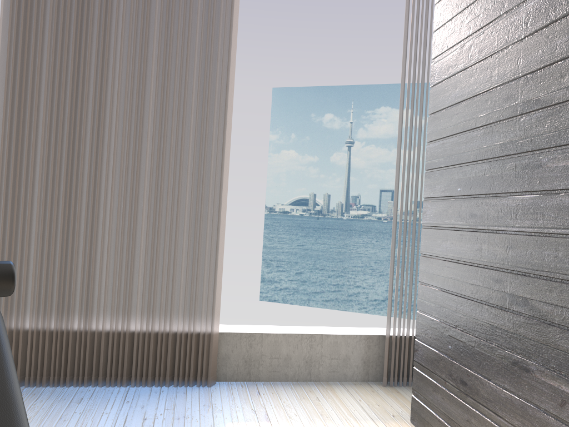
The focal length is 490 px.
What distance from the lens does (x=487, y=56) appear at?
1.80m

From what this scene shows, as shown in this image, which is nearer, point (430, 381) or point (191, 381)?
point (430, 381)

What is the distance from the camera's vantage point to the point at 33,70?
2366 millimetres

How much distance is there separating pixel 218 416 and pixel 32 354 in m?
0.97

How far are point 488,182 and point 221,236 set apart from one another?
4.37 feet

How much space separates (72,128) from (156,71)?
0.50 m

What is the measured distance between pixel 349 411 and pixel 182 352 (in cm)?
87

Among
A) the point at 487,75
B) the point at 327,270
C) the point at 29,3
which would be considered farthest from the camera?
the point at 327,270

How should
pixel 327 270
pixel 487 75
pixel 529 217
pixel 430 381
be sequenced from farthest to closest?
pixel 327 270 > pixel 430 381 > pixel 487 75 > pixel 529 217

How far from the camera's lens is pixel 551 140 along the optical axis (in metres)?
1.45

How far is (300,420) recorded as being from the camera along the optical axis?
7.12ft

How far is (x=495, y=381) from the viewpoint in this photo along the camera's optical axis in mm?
1635

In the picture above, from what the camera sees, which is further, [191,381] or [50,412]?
[191,381]

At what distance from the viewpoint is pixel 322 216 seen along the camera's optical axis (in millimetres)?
32558

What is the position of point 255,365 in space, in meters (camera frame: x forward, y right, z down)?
(2.64, -0.16, 0.81)

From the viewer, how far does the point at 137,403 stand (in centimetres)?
225

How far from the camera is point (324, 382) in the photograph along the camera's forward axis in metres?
2.69

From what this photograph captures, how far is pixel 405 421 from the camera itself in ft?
7.34

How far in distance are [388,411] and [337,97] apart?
31.5m

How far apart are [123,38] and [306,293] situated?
31.1 metres

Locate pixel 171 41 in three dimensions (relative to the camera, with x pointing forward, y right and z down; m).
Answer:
(2.48, -0.57, -0.87)

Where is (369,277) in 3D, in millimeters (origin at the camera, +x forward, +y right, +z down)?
(31397, 5435, 4089)
